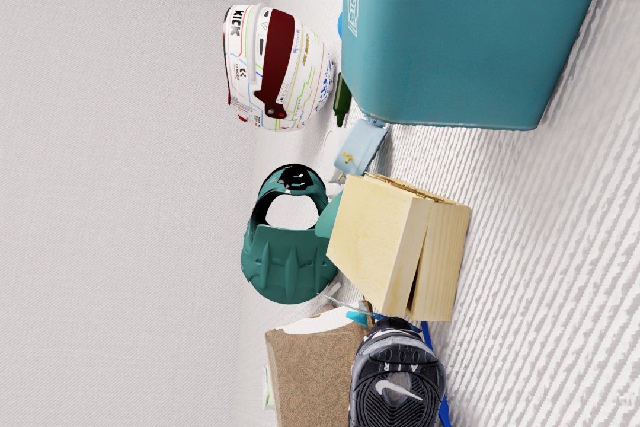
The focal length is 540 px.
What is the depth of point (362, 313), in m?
0.60
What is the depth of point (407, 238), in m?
0.60
